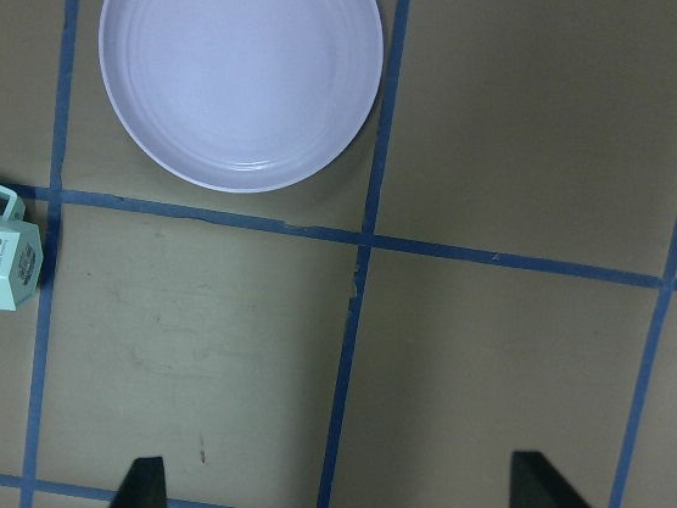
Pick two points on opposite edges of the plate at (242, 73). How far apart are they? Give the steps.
Physical size ≈ 19.8 cm
Opposite edges: (104, 81), (379, 81)
Size in the image = 379 - 104 = 275 px
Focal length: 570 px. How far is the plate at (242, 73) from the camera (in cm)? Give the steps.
Depth = focal length * physical size / size in the image = 570 * 19.8 / 275 = 41.0 cm
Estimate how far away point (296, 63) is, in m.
0.42
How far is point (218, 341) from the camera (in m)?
0.46
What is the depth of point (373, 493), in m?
0.48
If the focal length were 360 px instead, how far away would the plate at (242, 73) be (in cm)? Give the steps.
Depth = focal length * physical size / size in the image = 360 * 19.8 / 275 = 25.9 cm
